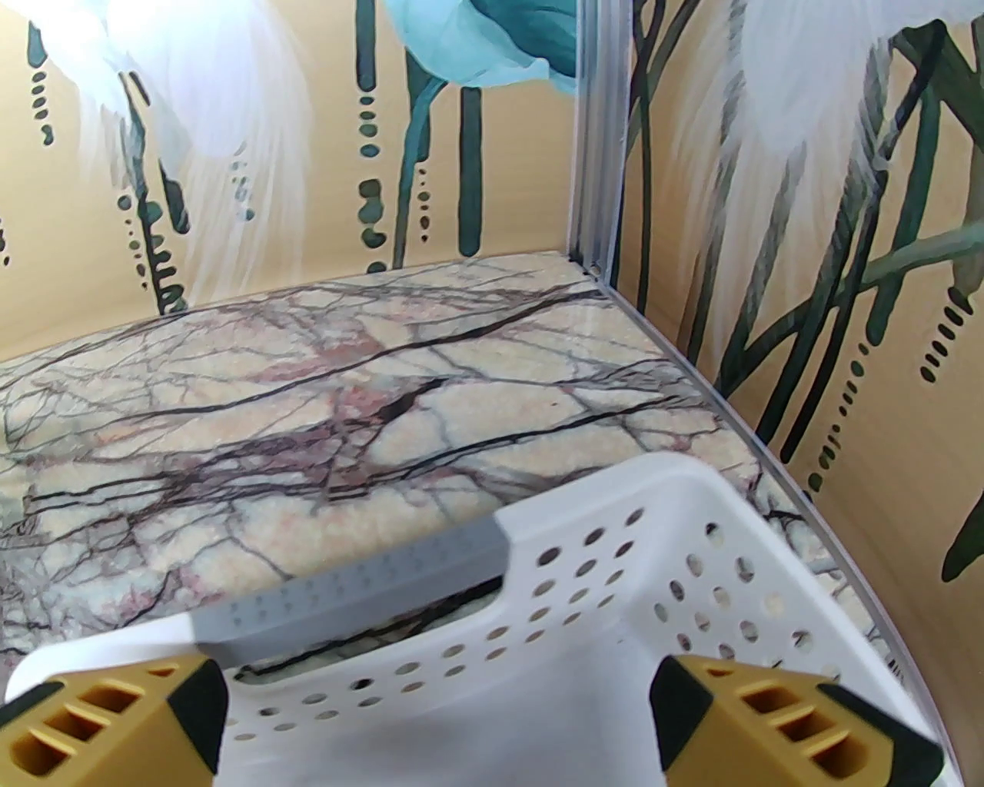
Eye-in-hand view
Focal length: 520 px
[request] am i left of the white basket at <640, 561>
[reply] yes
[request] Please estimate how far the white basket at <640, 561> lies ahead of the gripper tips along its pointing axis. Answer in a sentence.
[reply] In the gripper's forward direction, the gap from the tips to the white basket at <640, 561> measures 5.7 centimetres.
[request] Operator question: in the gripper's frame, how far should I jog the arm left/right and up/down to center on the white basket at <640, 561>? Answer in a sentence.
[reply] The in-plane displacement from the gripper axis to the white basket at <640, 561> amounts to 6.3 centimetres right and 3.6 centimetres down.
